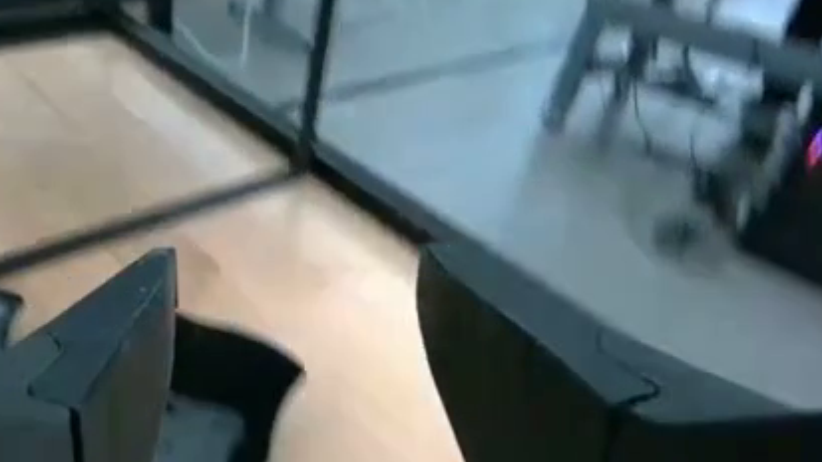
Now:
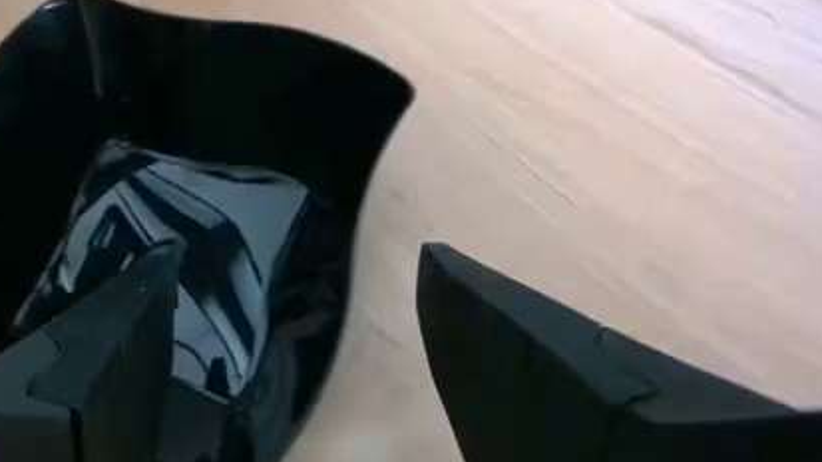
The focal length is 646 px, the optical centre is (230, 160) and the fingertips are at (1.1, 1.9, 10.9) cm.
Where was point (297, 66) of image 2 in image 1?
[240, 345]
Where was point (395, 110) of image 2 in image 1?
[288, 377]
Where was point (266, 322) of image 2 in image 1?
out of view
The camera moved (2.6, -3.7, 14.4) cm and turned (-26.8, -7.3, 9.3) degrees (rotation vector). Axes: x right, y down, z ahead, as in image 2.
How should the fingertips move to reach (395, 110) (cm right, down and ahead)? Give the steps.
Same point in image 1: (288, 377)
Lens distortion: small
Corrected for the turn = (288, 377) rotated by (26.8, 7.3, -9.3) degrees = (379, 50)
Parallax in y = 50 − 110 = -60 px
Pixels from centre = 50 − 160 = -110 px
Depth = (focal length × move down − pixels from centre × move ahead) / parallax = (646 × (-3.7) − (-110) × 14.4) / (-60) = (-2390.2 − (-1584)) / (-60) = -806.2 / (-60) = 13.4 cm
Right of the camera = (x − centre x) × depth / focal length = (395 − 230) × 13.4 / 646 = 3.4 cm
Down from the camera = (y − centre y) × depth / focal length = (110 − 160) × 13.4 / 646 = -1.0 cm
Offset = (right, down, depth) − fingertips = (3.4, -1.0, 13.4) − (1.1, 1.9, 10.9) = (2.3, -2.9, 2.5) cm
Between the fingers? no
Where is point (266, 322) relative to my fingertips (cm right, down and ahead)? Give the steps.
Same point in image 1: out of view, so can't triangulate
Depth by eye ≈ 13.4 cm
Right of the camera = (x − centre x) × depth / focal length = (266 − 230) × 13.4 / 646 = 0.7 cm
Down from the camera = (y − centre y) × depth / focal length = (322 − 160) × 13.4 / 646 = 3.4 cm
Offset = (right, down, depth) − fingertips = (0.7, 3.4, 13.4) − (1.1, 1.9, 10.9) = (-0.4, 1.5, 2.5) cm
Between the fingers? no
